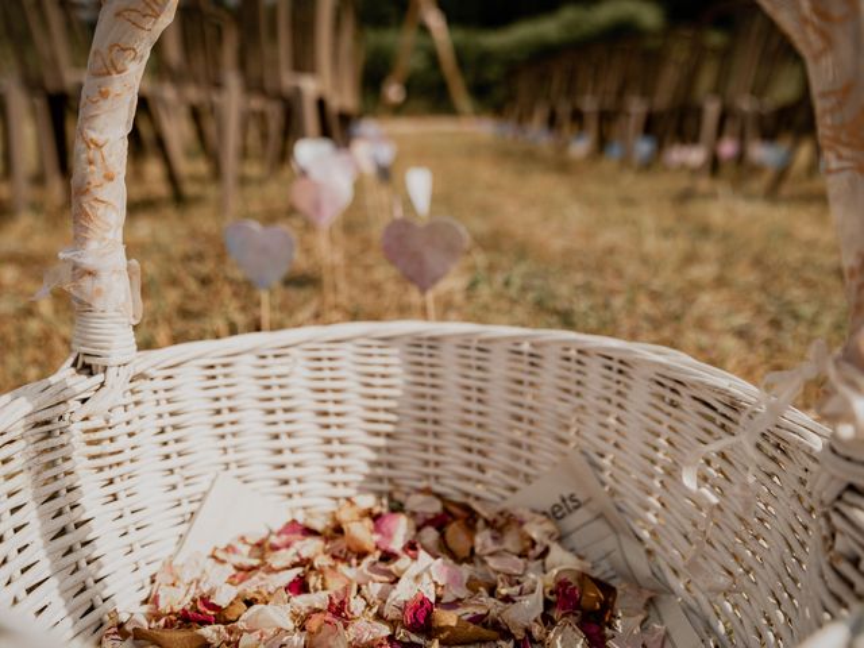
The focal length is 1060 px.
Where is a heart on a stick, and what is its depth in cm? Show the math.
Location: (424, 249)
Endpoints: (384, 250), (467, 246)
Apparent size = √((467 − 384)² + (250 − 246)²) = 83 px
True size ≈ 10.5 cm
Depth = focal length × true size / apparent size = 1060 × 10.5 / 83 = 134.1 cm
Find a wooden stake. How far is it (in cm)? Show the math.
Location: (326, 272)
Endpoints: (324, 228), (328, 319)
Apparent size = √((328 − 324)² + (319 − 228)²) = 91 px
True size ≈ 14.3 cm
Depth = focal length × true size / apparent size = 1060 × 14.3 / 91 = 166.6 cm
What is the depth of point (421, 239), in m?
1.321
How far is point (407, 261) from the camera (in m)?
1.336
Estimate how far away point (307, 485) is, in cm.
130.2
